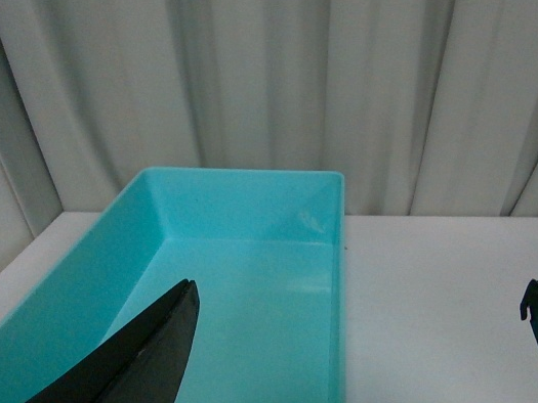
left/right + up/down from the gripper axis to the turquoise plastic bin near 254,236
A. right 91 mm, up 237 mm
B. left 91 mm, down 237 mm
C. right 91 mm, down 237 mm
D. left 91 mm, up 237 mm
B.
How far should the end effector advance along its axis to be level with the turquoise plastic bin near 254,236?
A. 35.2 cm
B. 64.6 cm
A.
